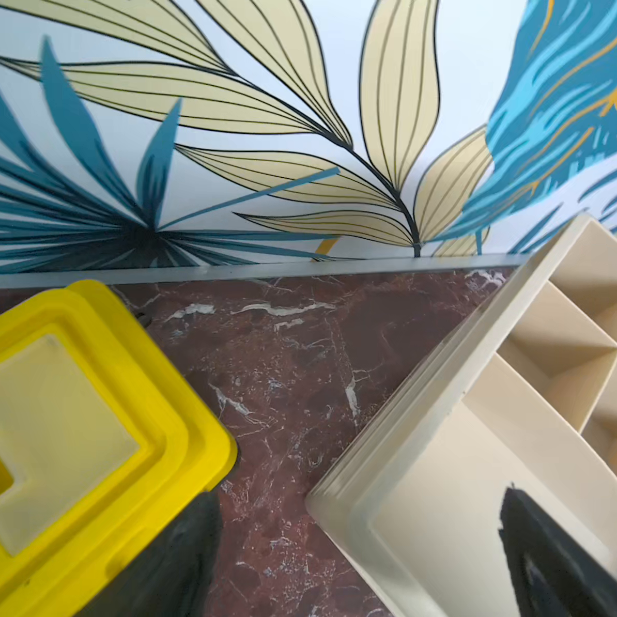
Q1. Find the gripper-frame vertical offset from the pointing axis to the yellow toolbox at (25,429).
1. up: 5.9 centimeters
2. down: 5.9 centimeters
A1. 2.

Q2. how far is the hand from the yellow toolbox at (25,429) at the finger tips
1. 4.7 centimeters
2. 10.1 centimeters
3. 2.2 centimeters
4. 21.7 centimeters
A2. 4.

